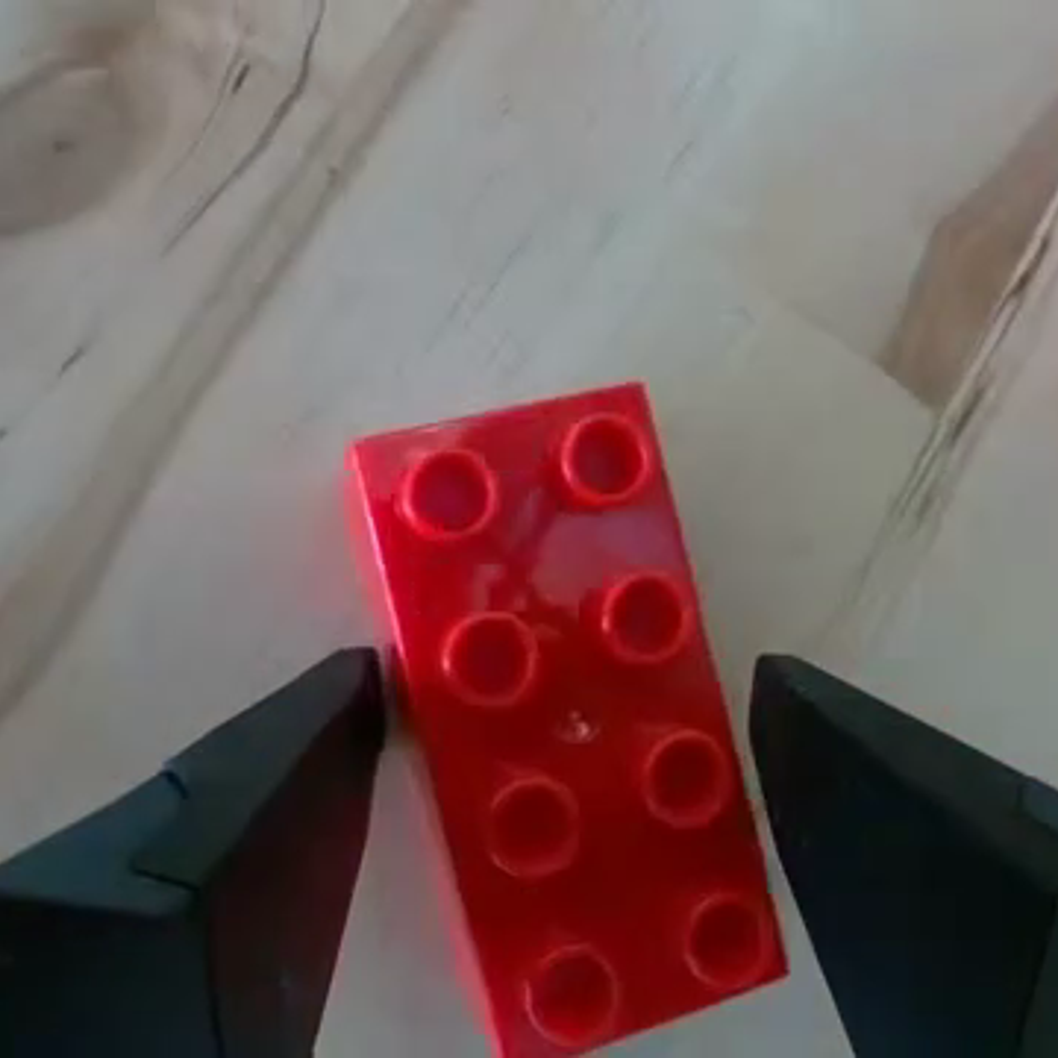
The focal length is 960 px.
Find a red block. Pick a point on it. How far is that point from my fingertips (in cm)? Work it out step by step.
Where the fingertips would meet: pixel (580, 704), depth ≈ 11.0 cm
Red block: pixel (571, 715), depth ≈ 8.7 cm
Ahead = object depth − fingertip depth = 8.7 − 11.0 = -2.3 cm
Right of the fingertips ≈ -0.3 cm
Down from the fingertips ≈ -0.3 cm
Straight-line distance = √(ahead² + right² + down²) = √((-2.3)² + (-0.3)² + (-0.3)²) = 2.3 cm
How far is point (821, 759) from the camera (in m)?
0.090
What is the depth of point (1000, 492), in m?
0.124
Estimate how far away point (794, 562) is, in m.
0.118
